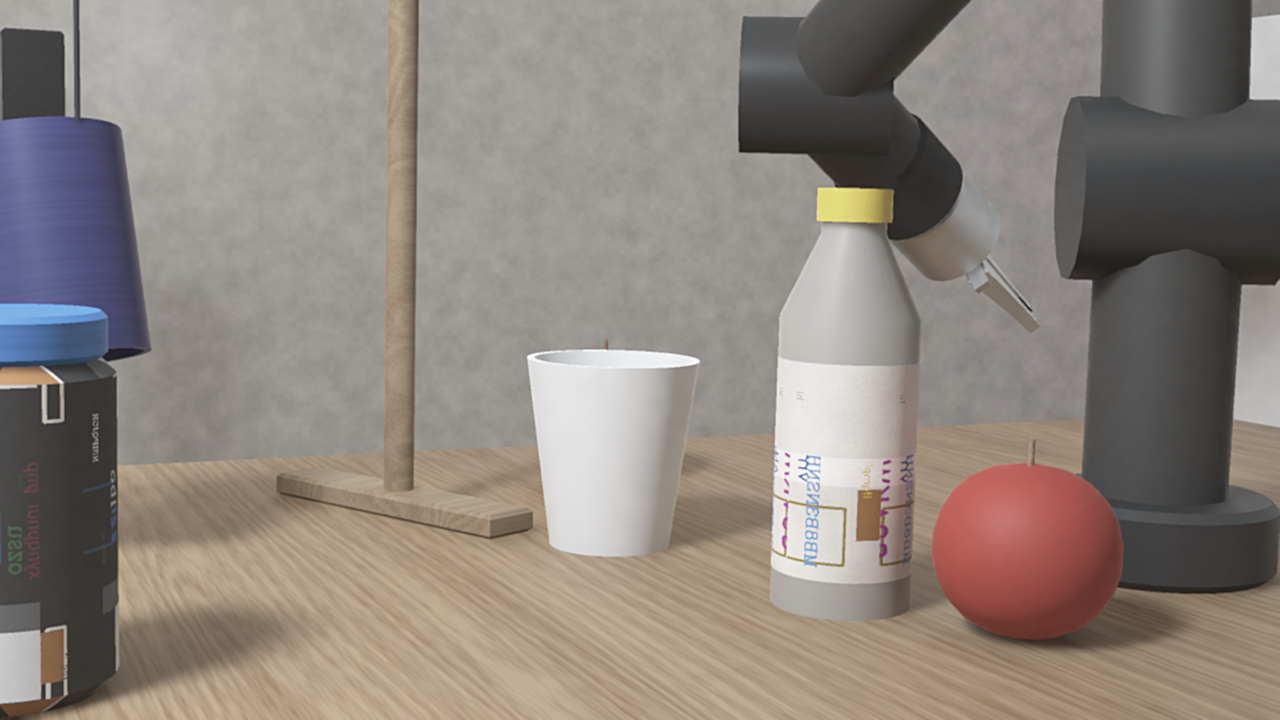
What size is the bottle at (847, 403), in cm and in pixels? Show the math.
True size ~ 17.0 cm
Edge pixels: (839, 620), (856, 189)
Apparent size = sqrt((856 - 839)**2 + (620 - 189)**2) = 431 px
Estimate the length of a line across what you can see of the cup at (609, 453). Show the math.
True size ~ 6.6 cm
Edge pixels: (539, 453), (683, 453)
Apparent size = 683 - 539 = 144 px
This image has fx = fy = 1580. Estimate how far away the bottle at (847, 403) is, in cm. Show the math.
Distance from the camera = focal length * true size / apparent size = 1580 * 17.0 / 431 = 62.3 cm
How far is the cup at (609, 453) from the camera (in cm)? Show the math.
Distance from the camera = focal length * true size / apparent size = 1580 * 6.6 / 144 = 72.4 cm
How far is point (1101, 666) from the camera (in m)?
0.57
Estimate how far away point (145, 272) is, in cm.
366.2
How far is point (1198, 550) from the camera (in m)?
0.68
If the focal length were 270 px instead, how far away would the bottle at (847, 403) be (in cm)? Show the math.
Distance from the camera = focal length * true size / apparent size = 270 * 17.0 / 431 = 10.6 cm
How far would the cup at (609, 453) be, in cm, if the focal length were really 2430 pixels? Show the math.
Distance from the camera = focal length * true size / apparent size = 2430 * 6.6 / 144 = 111.4 cm
